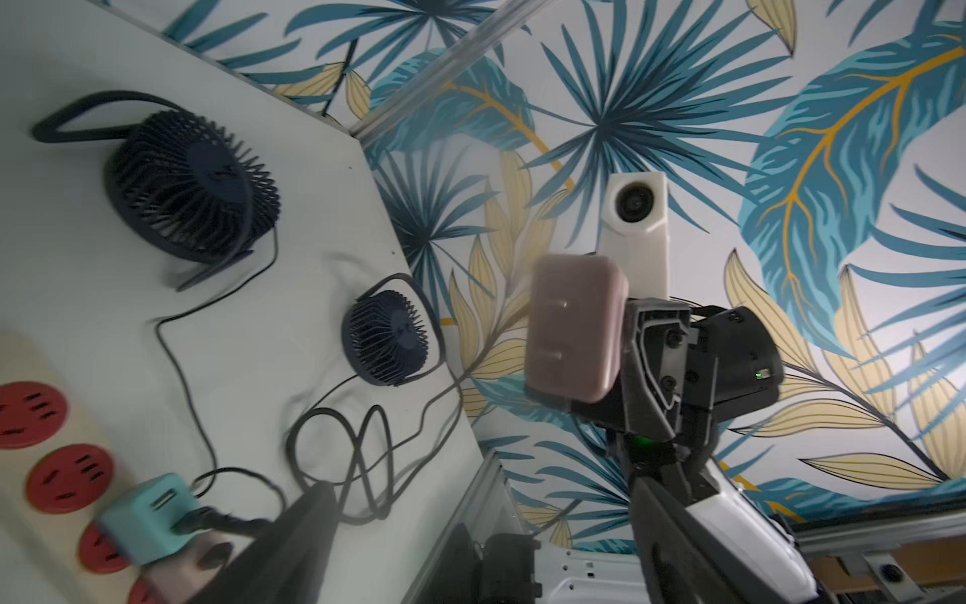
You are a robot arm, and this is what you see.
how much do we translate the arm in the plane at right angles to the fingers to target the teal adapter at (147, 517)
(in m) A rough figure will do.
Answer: Left by 0.20 m, then down by 0.11 m.
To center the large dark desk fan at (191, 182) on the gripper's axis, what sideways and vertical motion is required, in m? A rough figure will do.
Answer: Left by 0.27 m, then up by 0.04 m.
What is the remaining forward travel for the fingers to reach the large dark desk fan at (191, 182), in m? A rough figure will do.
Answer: Approximately 0.26 m.
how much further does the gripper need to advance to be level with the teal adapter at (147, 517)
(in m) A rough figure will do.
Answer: Approximately 0.06 m.
